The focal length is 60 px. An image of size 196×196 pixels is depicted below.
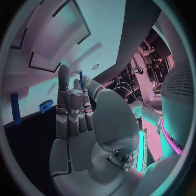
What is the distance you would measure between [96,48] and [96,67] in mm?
75

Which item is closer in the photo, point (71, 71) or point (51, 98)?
point (71, 71)

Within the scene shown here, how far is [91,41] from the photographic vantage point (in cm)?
7.4

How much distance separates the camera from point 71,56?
76mm

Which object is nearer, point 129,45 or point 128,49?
point 129,45

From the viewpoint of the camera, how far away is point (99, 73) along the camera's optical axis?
0.791 feet

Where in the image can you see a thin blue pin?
(80, 77)

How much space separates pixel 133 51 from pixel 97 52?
0.657ft

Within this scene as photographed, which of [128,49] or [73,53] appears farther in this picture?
[128,49]

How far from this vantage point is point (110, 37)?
0.267 feet

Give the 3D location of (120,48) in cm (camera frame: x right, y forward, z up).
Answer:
(7.2, 13.2, 11.9)

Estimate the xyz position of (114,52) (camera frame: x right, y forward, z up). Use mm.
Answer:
(52, 140, 109)

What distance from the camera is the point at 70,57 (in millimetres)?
76

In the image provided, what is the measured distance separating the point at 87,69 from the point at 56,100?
0.19 m

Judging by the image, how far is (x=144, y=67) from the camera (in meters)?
2.00

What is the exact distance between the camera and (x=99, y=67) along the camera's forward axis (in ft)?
0.59

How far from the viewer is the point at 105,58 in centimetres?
14.9

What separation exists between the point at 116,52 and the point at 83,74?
0.388ft
